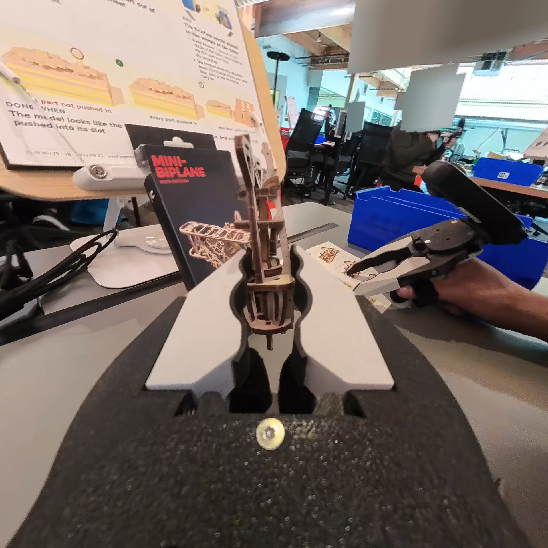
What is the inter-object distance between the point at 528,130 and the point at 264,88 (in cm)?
605.5

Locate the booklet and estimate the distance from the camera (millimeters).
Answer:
[329, 252], 433 millimeters

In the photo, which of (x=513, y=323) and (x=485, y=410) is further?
(x=513, y=323)

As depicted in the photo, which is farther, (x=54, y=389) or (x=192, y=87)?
(x=192, y=87)

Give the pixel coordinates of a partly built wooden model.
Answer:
[264, 237]

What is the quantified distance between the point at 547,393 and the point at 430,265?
0.518 feet

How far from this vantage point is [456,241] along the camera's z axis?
25.8cm

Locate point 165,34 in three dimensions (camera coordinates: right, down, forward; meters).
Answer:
(-0.119, -0.262, 0.252)

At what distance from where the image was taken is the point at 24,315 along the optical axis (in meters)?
0.222

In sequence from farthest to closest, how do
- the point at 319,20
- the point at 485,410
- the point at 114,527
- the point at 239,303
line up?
the point at 319,20, the point at 485,410, the point at 239,303, the point at 114,527

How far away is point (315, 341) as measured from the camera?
0.248 feet

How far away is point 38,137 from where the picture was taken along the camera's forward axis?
0.179m

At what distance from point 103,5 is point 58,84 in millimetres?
99

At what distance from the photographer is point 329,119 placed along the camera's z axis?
3.666 meters

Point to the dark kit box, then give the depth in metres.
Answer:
[189, 213], 0.213 metres

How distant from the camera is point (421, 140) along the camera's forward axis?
5.681 ft

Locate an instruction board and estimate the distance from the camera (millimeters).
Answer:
(118,74), 220 millimeters

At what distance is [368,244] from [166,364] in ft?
1.524

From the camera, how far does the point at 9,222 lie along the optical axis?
1.299 metres

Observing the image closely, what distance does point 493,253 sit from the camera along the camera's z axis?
0.340 m

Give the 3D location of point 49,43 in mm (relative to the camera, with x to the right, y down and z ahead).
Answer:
(-183, -188, 188)
